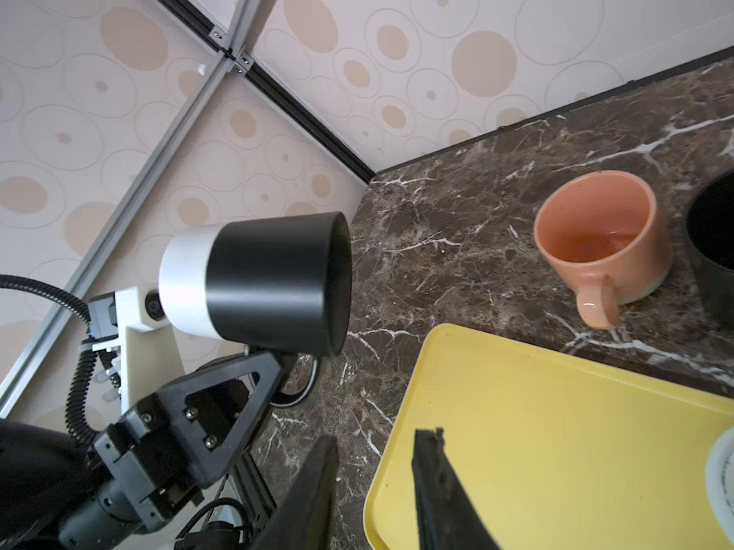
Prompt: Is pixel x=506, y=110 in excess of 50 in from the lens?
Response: no

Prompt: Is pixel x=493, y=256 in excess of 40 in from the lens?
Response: no

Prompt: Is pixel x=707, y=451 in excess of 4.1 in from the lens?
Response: yes

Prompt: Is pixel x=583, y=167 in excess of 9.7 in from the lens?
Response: yes

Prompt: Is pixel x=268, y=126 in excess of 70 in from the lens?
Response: no

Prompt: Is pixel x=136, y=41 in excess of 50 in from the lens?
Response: no

